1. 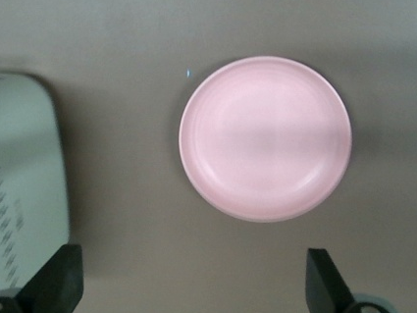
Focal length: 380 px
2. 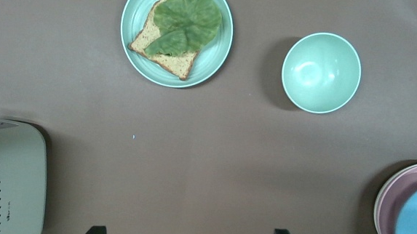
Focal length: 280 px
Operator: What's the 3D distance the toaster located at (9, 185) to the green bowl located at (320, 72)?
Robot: 22.1 inches
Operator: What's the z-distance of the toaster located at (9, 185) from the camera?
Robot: 17.3 inches
